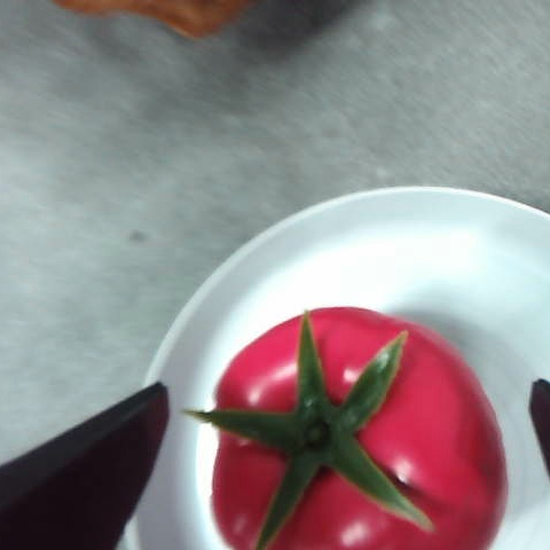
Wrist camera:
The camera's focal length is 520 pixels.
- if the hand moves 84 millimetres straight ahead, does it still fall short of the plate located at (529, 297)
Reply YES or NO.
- NO
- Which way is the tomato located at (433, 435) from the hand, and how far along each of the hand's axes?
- 18 millimetres to the right; 5 millimetres down; 7 millimetres back
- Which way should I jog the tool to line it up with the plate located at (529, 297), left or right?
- right
